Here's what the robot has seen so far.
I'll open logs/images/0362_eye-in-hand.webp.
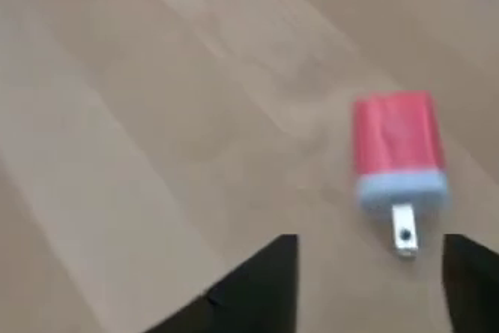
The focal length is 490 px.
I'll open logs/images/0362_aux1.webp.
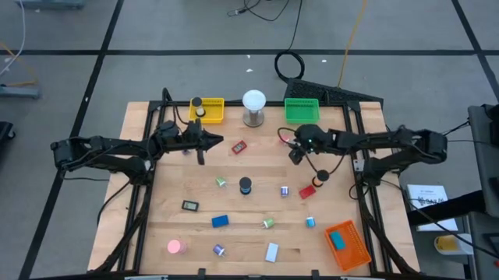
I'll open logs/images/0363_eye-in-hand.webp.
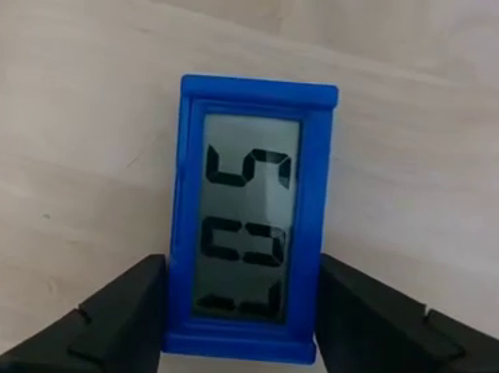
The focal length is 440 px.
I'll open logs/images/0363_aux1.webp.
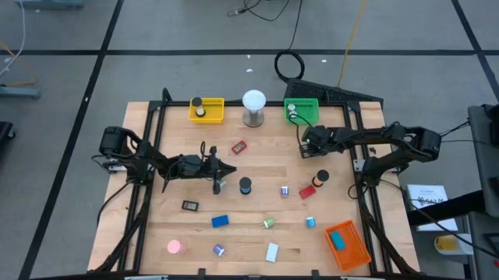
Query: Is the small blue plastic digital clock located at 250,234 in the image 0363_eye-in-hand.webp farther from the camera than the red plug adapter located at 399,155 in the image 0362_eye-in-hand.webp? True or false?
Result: False.
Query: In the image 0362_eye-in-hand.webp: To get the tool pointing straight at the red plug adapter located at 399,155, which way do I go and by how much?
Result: Right: 1.3 centimeters, up: 0.7 centimeters.
